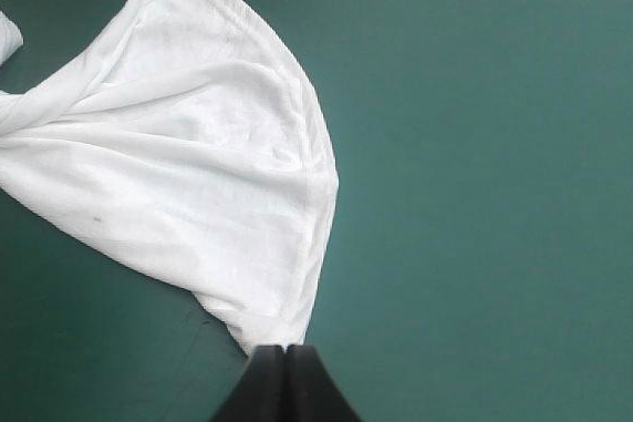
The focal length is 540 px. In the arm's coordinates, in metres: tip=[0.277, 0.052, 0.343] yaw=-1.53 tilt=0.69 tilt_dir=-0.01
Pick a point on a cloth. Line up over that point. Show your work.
Cloth: pixel (179, 167)
Spot straight below the gripper: (259, 412)
Error right in the picture: about -0.067 m
Error up in the picture: about 0.178 m
Picture right, in the arm's axes = (cos(yaw), sin(yaw)) = (cos(-1.53), sin(-1.53)) = (0.041, -0.999)
Picture up, in the arm's axes = (-sin(yaw), cos(yaw)) = (0.999, 0.041)
Move = error right * picture right + error up * picture up = -0.067 * (0.041, -0.999) + 0.178 * (0.999, 0.041) = (0.175, 0.074) m
New position = tip + move = (0.277, 0.052) + (0.175, 0.074) = (0.452, 0.126) m
Distance to move = sqrt(0.175^2 + 0.074^2) = 0.190 m
Already lined up (within 0.02 m)? 0.190 >= 0.02, so no
